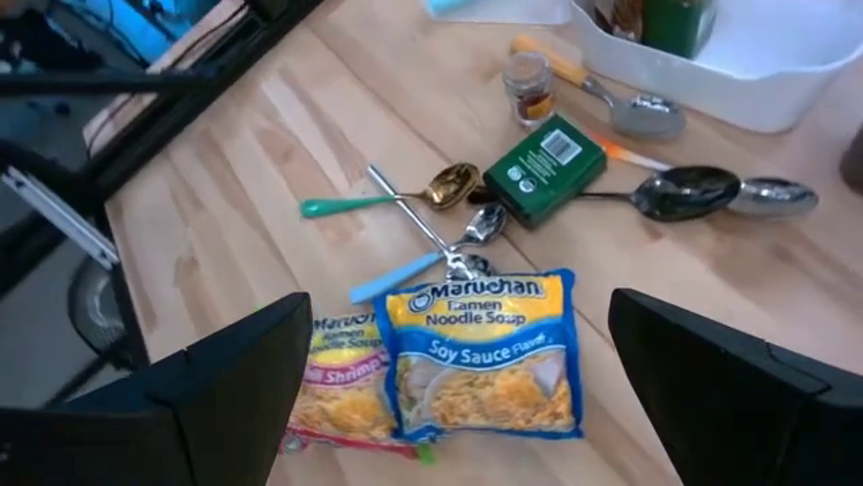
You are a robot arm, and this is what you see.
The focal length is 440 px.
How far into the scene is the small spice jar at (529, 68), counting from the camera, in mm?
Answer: 358 mm
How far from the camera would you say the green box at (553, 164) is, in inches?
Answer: 13.6 in
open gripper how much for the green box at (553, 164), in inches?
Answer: 3.2 in
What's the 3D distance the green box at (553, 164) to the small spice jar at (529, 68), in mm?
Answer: 83 mm
